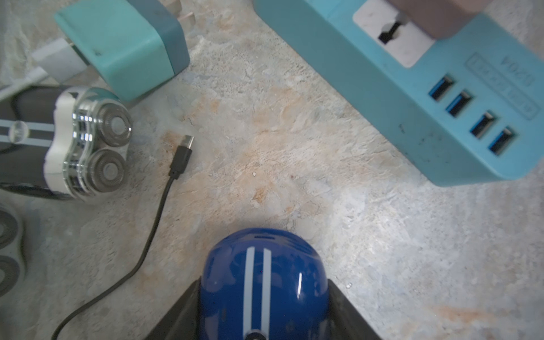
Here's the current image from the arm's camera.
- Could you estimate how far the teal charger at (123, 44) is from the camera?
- 8.9 cm
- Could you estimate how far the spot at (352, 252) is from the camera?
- 10.1 cm
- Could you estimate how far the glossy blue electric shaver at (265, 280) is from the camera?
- 7.0 cm
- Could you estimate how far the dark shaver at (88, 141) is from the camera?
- 8.8 cm
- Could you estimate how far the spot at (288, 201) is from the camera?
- 10.4 cm
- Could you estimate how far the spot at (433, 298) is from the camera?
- 9.8 cm
